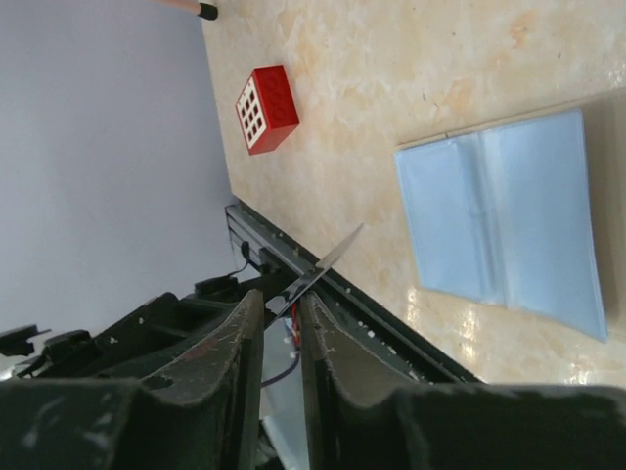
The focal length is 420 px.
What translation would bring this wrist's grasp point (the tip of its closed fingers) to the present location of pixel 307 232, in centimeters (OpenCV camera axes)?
(0.4, -2.4, 33.8)

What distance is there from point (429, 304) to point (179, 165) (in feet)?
1.908

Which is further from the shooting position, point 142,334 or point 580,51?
point 142,334

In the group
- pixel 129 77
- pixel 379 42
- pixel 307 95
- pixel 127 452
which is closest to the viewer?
pixel 127 452

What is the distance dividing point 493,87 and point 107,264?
720mm

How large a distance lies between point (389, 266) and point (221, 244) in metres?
0.557

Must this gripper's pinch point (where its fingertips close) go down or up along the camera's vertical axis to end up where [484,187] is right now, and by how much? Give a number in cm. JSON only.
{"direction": "up", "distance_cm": 4.7}

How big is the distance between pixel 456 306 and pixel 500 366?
45 millimetres

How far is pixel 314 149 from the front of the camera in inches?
16.29

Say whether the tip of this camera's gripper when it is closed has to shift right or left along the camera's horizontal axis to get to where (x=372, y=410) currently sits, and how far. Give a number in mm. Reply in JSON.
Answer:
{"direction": "right", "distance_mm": 17}

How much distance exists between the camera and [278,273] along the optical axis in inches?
22.81

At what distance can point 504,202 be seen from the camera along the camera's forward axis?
0.218 metres

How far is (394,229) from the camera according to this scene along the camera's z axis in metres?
0.327

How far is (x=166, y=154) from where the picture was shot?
0.743 metres

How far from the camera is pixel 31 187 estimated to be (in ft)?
2.160

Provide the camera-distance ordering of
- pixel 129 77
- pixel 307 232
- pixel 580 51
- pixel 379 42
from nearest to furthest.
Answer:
pixel 580 51
pixel 379 42
pixel 307 232
pixel 129 77

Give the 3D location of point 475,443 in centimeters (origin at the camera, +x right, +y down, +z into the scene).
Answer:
(1.2, 1.5, 3.1)

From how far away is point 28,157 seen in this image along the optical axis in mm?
644

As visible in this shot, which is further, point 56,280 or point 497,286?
point 56,280

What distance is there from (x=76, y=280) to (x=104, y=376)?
2.019 feet

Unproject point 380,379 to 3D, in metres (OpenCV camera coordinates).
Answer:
(0.011, 0.025, 0.073)

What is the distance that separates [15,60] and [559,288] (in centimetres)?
74.1

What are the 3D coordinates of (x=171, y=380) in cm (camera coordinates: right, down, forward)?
(-2.4, 2.5, 7.0)

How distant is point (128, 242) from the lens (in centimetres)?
75.6

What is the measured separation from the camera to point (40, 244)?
0.689 m

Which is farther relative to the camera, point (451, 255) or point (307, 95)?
point (307, 95)

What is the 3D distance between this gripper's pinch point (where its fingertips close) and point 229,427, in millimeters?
65
